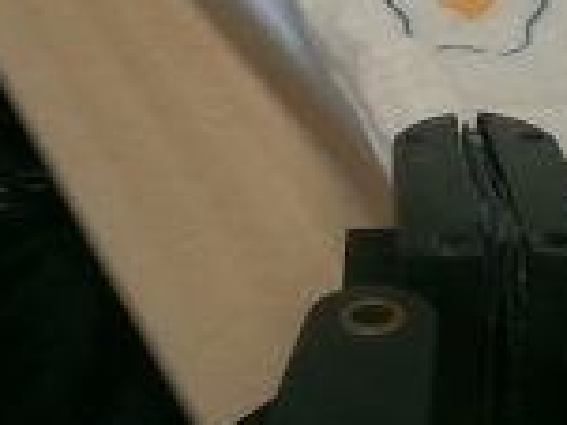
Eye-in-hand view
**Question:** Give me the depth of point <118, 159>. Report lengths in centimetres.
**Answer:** 18.7 centimetres.

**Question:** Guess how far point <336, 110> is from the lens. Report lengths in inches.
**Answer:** 6.6 inches.

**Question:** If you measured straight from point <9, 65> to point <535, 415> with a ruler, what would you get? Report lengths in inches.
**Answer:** 6.7 inches.

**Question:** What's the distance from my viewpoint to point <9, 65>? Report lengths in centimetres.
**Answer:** 21.1 centimetres.

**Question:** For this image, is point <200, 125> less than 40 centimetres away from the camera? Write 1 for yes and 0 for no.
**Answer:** 1

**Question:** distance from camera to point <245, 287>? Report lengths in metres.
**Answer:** 0.163 metres.

